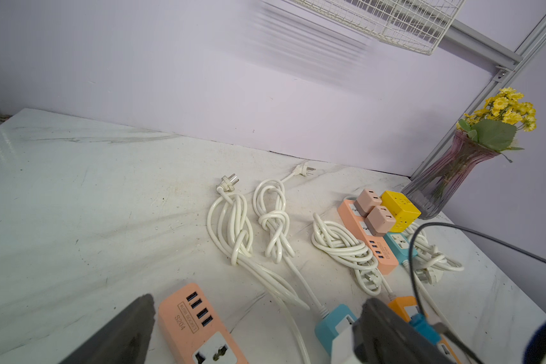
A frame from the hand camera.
To line the gripper up with the peach power strip located at [211, 360], it should move 5 cm left and 15 cm down.
To line the gripper up with the plug located at [340, 319], it should move 11 cm right and 19 cm down.
For the fingertips to be even with the plug located at [340, 319], the arm must advance 12 cm.
Relative to my fingers, the yellow cube socket located at [396, 202] is on my right.
